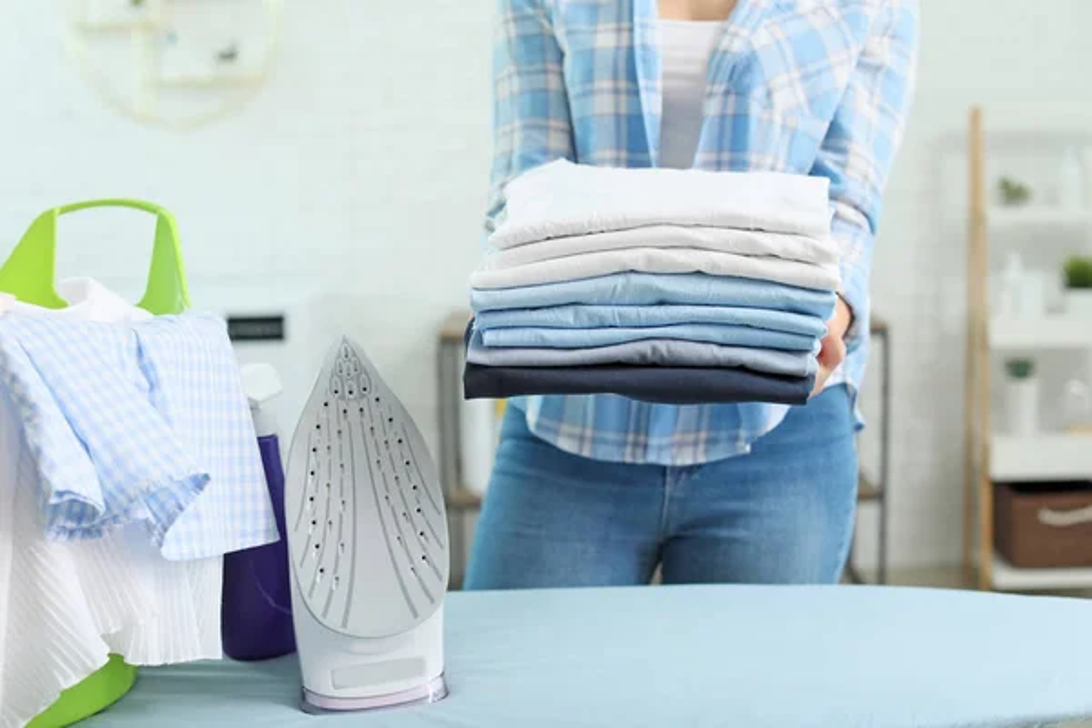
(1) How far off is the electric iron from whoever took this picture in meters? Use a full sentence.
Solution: The distance from the camera to the electric iron is 1.6 metres.
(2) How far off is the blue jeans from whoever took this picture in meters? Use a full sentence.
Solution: The distance from the camera to the blue jeans is 2.0 metres.
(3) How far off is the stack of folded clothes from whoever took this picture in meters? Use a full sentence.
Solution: The distance from the camera to the stack of folded clothes is 1.6 metres.
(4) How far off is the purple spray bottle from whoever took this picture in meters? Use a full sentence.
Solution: The distance from the camera to the purple spray bottle is 1.7 metres.
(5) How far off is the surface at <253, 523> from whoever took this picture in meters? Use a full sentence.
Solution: The distance from the camera to the surface at <253, 523> is 1.6 metres.
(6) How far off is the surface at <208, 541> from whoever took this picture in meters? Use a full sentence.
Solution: The distance from the camera to the surface at <208, 541> is 1.5 metres.
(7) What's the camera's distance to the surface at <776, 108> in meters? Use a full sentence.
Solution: The range from the camera to the surface at <776, 108> is 2.0 metres.
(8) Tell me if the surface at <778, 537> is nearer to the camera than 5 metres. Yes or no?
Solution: yes
